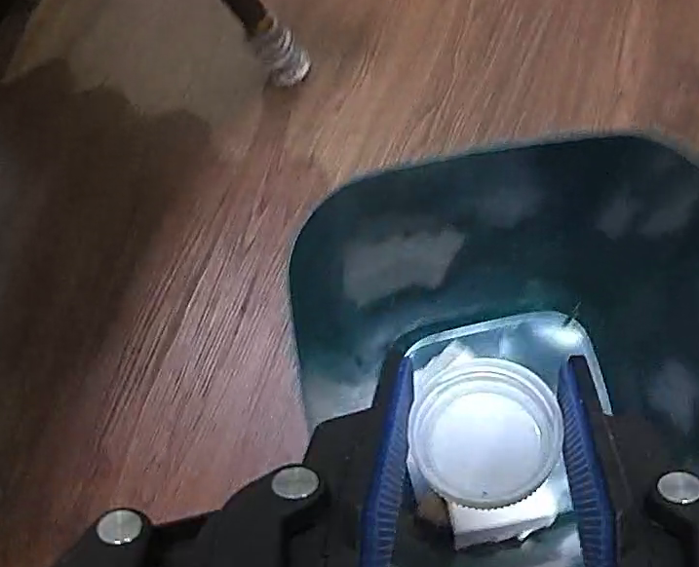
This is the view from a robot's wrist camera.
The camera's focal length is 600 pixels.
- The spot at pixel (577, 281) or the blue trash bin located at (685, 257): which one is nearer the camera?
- That's the blue trash bin located at (685, 257).
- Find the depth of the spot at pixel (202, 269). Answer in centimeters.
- Around 59.9 cm.
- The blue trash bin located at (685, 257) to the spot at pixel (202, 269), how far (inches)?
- Roughly 17.8 in in a straight line.
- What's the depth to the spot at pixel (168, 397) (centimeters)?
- 56.4 cm, roughly.
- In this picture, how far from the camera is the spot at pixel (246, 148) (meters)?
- Roughly 0.636 m from the viewpoint.
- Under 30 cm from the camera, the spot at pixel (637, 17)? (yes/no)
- no
